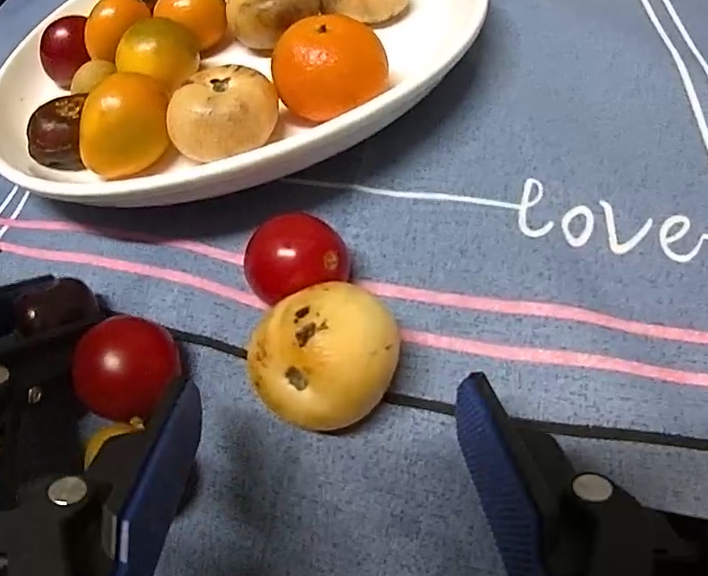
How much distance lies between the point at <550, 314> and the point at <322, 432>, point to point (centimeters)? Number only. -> 7.2
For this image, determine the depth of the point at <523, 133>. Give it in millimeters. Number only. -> 185
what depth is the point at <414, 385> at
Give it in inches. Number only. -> 5.6
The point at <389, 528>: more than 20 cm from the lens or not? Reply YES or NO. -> NO
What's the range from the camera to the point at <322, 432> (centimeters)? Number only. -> 13.9
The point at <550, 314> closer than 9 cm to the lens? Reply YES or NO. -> NO
